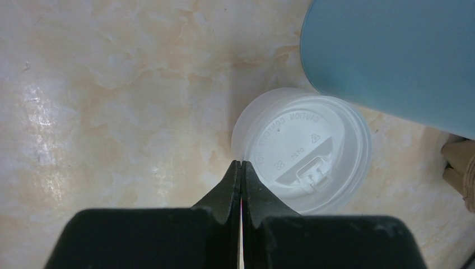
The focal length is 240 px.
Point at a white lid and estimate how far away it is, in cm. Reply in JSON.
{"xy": [301, 134], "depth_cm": 16.5}
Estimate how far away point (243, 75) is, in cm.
19.6
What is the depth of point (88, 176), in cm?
18.6
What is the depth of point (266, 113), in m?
0.153
